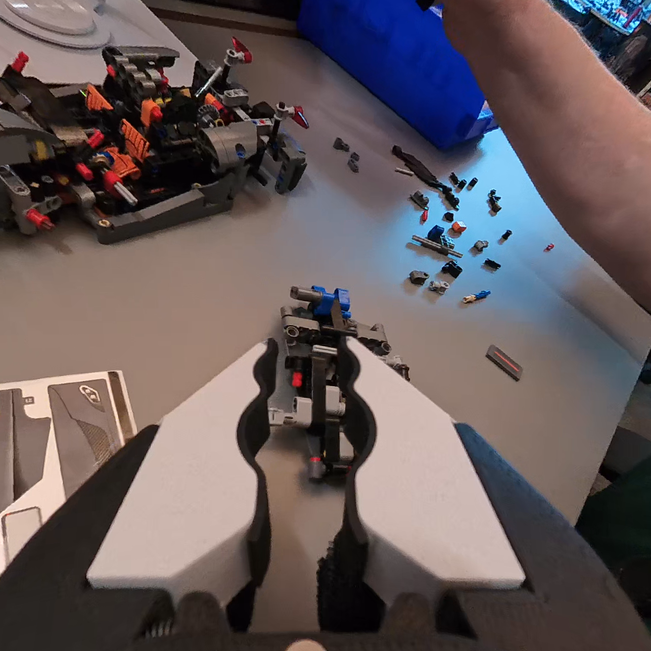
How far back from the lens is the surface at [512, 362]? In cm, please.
Approx. 33.4 cm
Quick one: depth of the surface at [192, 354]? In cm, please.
Approx. 21.6 cm
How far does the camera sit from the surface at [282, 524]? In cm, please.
Approx. 17.7 cm
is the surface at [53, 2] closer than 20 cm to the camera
No
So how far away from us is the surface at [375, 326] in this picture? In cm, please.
Approx. 27.1 cm
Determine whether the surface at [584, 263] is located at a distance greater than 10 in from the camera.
Yes
